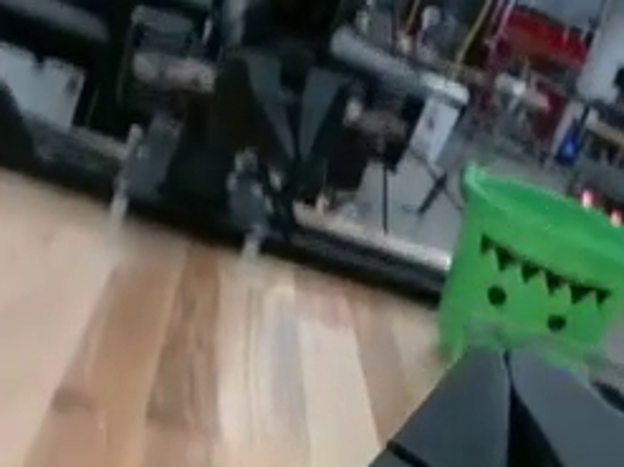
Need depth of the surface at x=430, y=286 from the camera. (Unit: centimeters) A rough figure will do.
73 centimeters.
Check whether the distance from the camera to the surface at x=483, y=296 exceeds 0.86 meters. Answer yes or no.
No.
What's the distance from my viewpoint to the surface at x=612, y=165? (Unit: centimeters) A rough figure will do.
527 centimeters.
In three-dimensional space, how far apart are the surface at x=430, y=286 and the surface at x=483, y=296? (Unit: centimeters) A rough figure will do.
15 centimeters.
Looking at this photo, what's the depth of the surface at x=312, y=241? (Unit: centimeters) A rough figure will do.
73 centimeters.
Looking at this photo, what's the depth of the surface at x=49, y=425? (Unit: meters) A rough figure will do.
0.39 meters.
